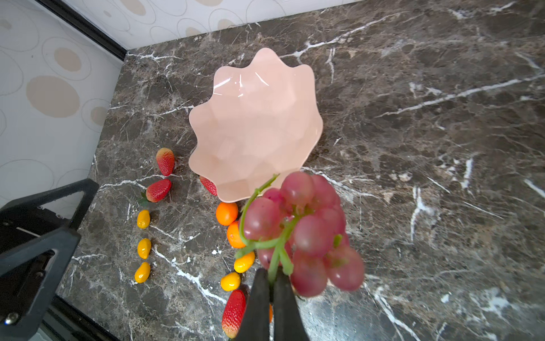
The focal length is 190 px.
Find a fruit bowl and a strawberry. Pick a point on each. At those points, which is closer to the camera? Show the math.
Fruit bowl: at (258, 124), depth ≈ 38.1 cm
Strawberry: at (165, 155), depth ≈ 42.9 cm
Compare the depths: 38.1 < 42.9
Closer: fruit bowl
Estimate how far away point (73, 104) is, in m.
0.58
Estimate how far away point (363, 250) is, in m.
0.28
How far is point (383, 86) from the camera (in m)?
0.32
